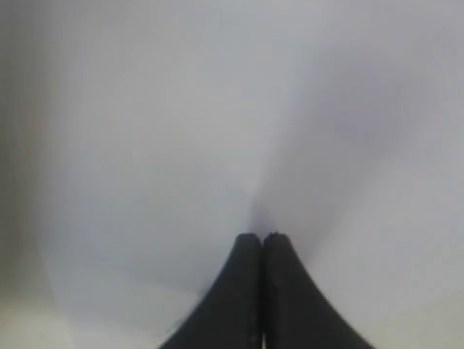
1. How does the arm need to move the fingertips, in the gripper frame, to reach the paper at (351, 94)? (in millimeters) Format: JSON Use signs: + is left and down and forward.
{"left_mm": -24, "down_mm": -40, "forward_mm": 21}
